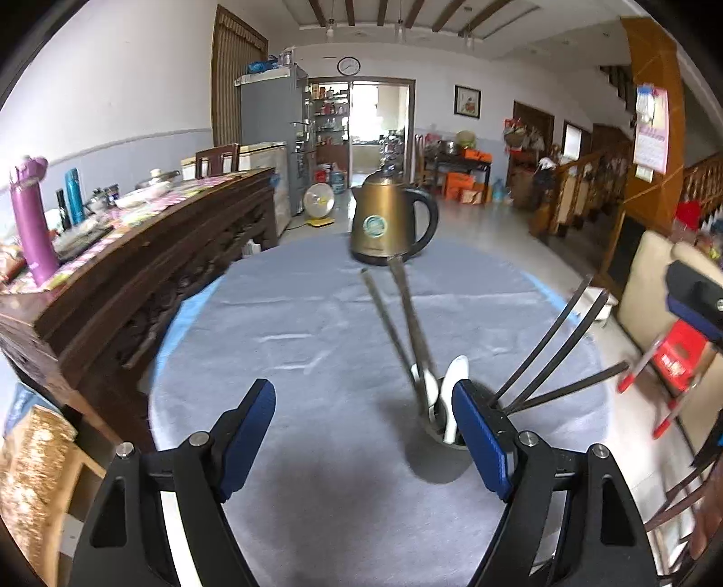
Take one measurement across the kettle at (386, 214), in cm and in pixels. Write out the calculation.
Physical span ~ 19.6 cm
Opposite edges: (354, 213), (438, 218)
Span in the image = sqrt((438 - 354)**2 + (218 - 213)**2) = 84 px
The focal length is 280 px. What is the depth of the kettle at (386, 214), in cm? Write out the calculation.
Depth = focal length * physical span / span in the image = 280 * 19.6 / 84 = 65.3 cm
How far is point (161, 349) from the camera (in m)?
0.38
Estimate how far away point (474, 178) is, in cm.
373.6
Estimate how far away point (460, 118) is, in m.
3.60
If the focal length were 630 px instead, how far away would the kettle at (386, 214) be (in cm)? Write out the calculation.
Depth = focal length * physical span / span in the image = 630 * 19.6 / 84 = 147.0 cm
